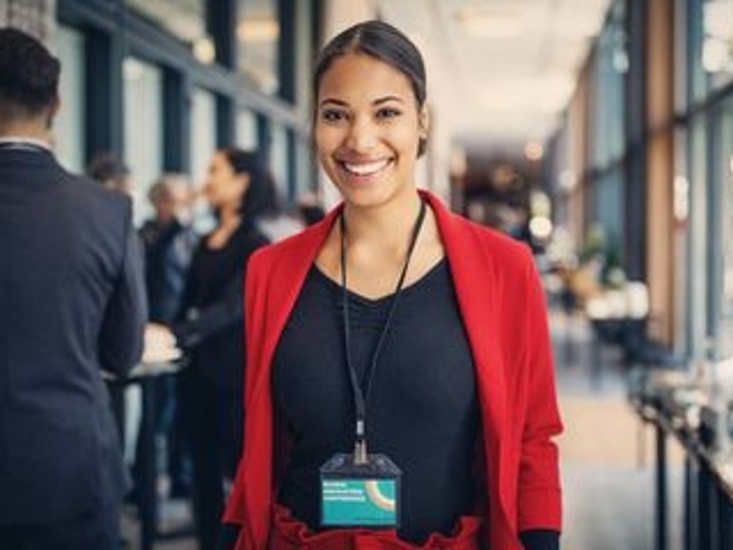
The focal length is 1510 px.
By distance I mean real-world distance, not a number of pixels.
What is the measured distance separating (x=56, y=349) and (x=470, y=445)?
0.98 meters

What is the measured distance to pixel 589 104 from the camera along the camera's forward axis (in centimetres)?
1856

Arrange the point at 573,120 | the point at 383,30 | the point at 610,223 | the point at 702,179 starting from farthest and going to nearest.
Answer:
the point at 573,120, the point at 610,223, the point at 702,179, the point at 383,30

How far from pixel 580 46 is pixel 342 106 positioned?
1544cm

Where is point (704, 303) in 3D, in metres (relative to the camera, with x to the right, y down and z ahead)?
(1.81, 0.15, 8.05)

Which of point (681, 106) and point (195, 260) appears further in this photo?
point (681, 106)

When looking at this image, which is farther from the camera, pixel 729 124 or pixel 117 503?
pixel 729 124

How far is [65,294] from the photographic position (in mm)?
2508

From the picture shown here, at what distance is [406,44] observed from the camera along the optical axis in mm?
1689

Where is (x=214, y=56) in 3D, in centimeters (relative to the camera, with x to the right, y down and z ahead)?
(-90, -129, 891)

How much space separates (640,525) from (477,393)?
4354 mm

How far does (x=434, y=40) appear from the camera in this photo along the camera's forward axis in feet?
48.0

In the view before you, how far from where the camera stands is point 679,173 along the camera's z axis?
9075 millimetres

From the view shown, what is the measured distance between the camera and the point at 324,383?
5.67ft

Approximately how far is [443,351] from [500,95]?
21699 mm

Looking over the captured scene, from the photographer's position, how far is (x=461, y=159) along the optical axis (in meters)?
37.9

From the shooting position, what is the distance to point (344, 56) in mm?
1655

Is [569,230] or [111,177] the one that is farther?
[569,230]

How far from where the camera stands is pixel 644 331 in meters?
11.0

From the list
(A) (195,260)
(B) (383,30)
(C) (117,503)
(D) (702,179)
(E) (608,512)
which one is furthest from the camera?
(D) (702,179)

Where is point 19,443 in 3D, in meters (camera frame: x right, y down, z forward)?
(-0.56, 0.27, 2.46)

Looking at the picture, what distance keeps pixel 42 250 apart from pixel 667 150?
8.17 m

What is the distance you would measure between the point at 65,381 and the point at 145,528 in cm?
198
